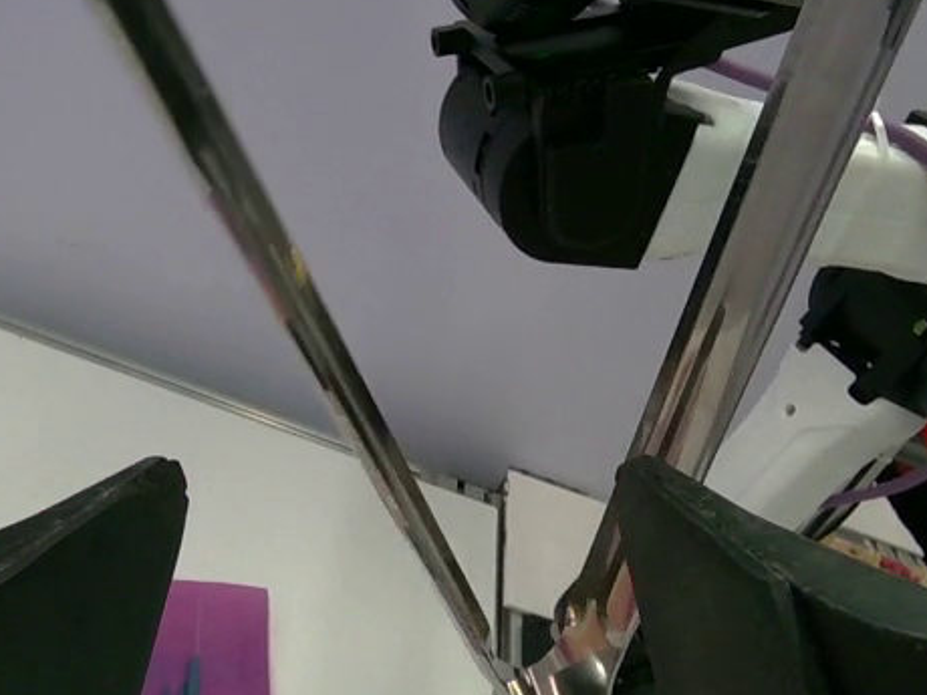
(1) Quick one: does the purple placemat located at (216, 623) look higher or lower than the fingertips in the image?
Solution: lower
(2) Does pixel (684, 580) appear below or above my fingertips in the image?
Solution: below
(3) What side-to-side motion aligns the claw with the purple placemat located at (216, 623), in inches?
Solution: 5.4 in to the left
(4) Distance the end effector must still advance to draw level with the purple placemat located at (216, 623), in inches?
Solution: approximately 5.0 in
